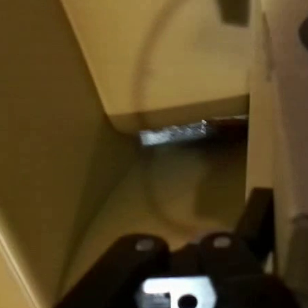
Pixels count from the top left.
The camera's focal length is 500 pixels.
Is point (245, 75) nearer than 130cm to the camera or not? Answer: Yes
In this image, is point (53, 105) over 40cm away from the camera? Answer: Yes
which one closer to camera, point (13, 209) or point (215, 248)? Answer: Point (215, 248)
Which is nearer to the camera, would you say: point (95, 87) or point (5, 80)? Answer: Point (5, 80)
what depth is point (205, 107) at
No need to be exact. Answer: 66cm
